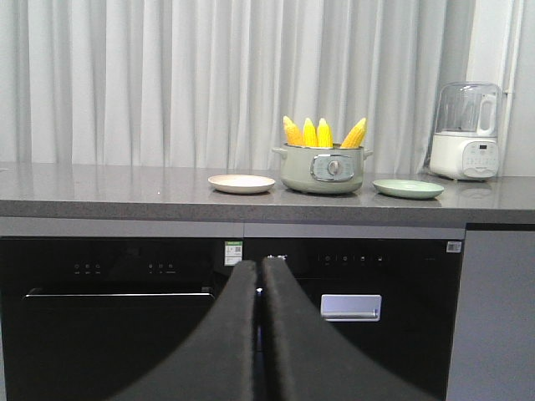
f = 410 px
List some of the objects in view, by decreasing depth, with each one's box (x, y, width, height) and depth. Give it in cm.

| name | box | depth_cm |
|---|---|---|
| white curtain | [0, 0, 471, 173] | 158.1 |
| white blender | [430, 82, 71, 98] | 148.6 |
| yellow corn cob | [317, 118, 16, 30] | 127.0 |
| yellow corn cob | [303, 118, 15, 29] | 125.4 |
| yellow corn cob | [283, 116, 21, 30] | 125.1 |
| yellow corn cob | [340, 118, 27, 31] | 122.1 |
| black built-in oven | [0, 238, 227, 163] | 102.8 |

